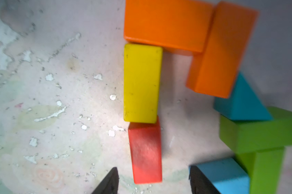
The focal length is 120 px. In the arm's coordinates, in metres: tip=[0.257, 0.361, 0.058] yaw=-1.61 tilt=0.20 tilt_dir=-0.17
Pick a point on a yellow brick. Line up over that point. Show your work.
Yellow brick: at (142, 83)
Where the gripper would land: (151, 156)
Gap right in the image ≈ -0.008 m
Gap up in the image ≈ 0.065 m
Image right, in the arm's axes = (cos(yaw), sin(yaw)) = (cos(-1.61), sin(-1.61)) = (-0.039, -0.999)
Image up, in the arm's axes = (-sin(yaw), cos(yaw)) = (0.999, -0.039)
Move = gap right · image right + gap up · image up = -0.008 · (-0.039, -0.999) + 0.065 · (0.999, -0.039) = (0.065, 0.005) m
New position = tip + move = (0.257, 0.361) + (0.065, 0.005) = (0.322, 0.366) m
Distance to move = √(0.065² + 0.005²) = 0.065 m
Lined up to begin with (within 0.02 m)? 0.065 ≥ 0.02, so no
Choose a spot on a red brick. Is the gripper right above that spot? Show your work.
Red brick: at (146, 152)
Where the gripper would land: (151, 156)
Gap right in the image ≈ -0.005 m
Gap up in the image ≈ 0.004 m
Image right, in the arm's axes = (cos(yaw), sin(yaw)) = (cos(-1.61), sin(-1.61)) = (-0.039, -0.999)
Image up, in the arm's axes = (-sin(yaw), cos(yaw)) = (0.999, -0.039)
Move = gap right · image right + gap up · image up = -0.005 · (-0.039, -0.999) + 0.004 · (0.999, -0.039) = (0.004, 0.005) m
New position = tip + move = (0.257, 0.361) + (0.004, 0.005) = (0.261, 0.366) m
Distance to move = √(0.004² + 0.005²) = 0.006 m
Lined up (within 0.02 m)? 0.006 < 0.02, so yes
